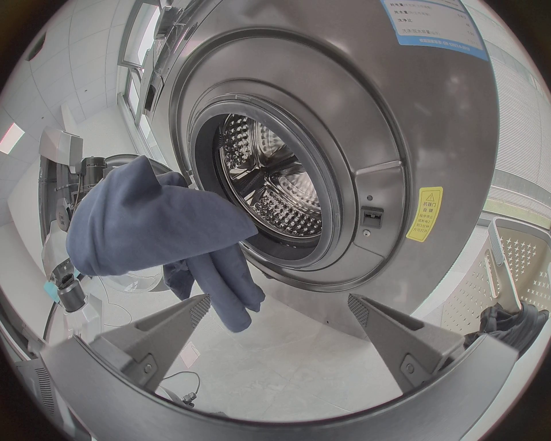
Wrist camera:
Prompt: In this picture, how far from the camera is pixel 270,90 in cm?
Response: Depth: 11.1 centimetres.

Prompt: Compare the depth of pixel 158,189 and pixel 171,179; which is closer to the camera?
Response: Pixel 158,189 is closer.

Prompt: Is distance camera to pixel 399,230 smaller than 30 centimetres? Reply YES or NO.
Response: YES

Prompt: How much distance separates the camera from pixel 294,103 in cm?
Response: Close to 10.9 centimetres.

